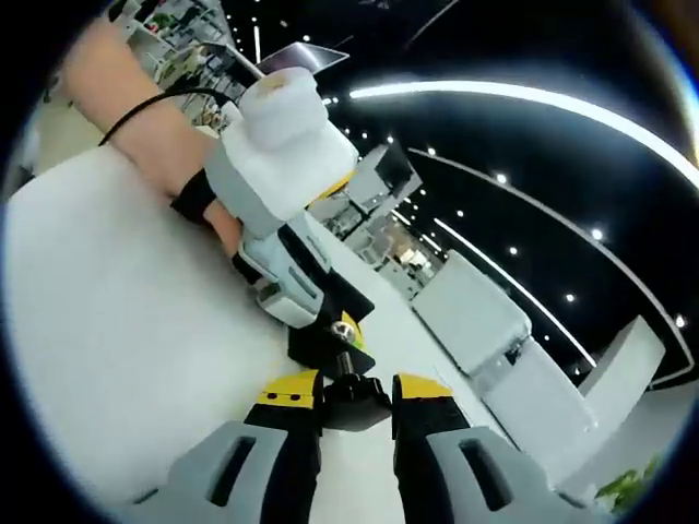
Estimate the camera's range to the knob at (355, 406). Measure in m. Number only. 0.090
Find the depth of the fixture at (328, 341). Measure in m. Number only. 0.137
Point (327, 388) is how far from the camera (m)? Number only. 0.098
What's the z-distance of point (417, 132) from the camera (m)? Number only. 3.778
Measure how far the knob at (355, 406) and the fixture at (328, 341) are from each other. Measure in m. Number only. 0.052
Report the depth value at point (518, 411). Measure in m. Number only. 0.449
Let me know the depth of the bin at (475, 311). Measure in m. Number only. 0.687
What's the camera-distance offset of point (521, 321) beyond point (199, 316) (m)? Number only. 0.468
